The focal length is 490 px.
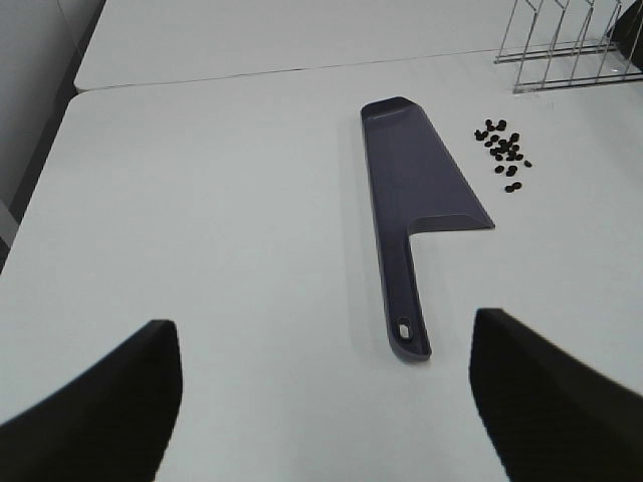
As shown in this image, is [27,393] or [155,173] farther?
[155,173]

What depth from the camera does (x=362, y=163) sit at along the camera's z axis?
0.517 metres

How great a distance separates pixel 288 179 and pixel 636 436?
450 mm

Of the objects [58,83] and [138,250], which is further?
[58,83]

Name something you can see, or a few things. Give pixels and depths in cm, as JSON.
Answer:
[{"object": "grey-purple dustpan", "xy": [413, 202], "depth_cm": 47.4}, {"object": "table", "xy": [85, 181], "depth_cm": 51.4}]

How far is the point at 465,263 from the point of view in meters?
0.430

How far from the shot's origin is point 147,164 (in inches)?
20.78

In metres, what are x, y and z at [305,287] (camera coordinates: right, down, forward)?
(-0.012, 0.058, 0.419)

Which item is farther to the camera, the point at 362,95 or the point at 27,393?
the point at 362,95

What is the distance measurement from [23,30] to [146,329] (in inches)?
24.94

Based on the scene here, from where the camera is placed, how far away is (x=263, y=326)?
0.396 m

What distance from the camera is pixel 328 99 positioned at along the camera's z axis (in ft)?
1.936

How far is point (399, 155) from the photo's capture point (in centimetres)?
51.7

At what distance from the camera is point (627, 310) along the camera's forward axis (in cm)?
39.3

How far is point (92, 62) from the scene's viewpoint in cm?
65.9

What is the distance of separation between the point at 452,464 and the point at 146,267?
29.0cm

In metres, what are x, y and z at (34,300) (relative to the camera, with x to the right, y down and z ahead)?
(-0.240, 0.069, 0.421)

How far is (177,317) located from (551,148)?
40.5 centimetres
